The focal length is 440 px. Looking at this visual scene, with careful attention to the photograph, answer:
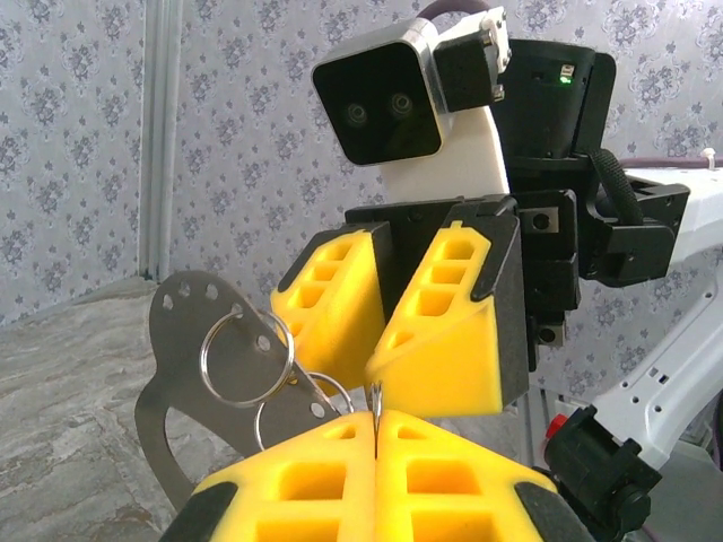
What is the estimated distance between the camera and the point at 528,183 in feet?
0.741

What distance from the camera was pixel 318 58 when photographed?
70.6 centimetres

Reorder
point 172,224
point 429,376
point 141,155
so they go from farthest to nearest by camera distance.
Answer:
point 172,224 > point 141,155 > point 429,376

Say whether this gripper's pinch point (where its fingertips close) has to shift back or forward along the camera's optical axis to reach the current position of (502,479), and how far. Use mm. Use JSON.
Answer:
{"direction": "back", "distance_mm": 29}

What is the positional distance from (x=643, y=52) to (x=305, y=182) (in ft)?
1.737

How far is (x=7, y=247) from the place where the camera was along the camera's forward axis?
2.021 ft

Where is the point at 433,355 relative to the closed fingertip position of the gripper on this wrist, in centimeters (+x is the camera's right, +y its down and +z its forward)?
(1.5, -1.4, 1.8)

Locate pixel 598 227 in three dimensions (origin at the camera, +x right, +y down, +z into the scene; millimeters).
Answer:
(123, -24, 235)

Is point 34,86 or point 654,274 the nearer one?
point 654,274

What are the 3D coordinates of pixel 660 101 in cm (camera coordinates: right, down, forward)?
(39.9, -23.2, 59.6)

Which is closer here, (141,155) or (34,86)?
(34,86)

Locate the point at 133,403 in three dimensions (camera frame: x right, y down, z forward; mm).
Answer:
(-278, 157, 524)

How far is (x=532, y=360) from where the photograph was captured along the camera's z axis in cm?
17.1

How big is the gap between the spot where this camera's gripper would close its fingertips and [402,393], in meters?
0.020

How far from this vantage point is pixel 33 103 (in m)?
0.598

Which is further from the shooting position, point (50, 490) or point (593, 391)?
point (593, 391)

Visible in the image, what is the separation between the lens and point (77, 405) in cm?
50.2

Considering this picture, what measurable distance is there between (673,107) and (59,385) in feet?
2.844

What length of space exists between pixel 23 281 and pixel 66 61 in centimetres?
32.6

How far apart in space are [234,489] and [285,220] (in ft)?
2.498

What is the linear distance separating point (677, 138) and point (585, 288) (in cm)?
24.0

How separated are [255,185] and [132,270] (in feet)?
1.017

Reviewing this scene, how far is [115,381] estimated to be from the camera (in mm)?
553

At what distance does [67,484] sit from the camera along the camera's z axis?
16.17 inches

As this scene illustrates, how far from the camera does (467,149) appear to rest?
16.3 centimetres

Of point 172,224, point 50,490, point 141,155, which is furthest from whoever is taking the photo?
point 172,224

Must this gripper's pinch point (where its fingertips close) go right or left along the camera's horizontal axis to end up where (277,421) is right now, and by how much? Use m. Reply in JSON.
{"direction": "left", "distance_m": 0.025}
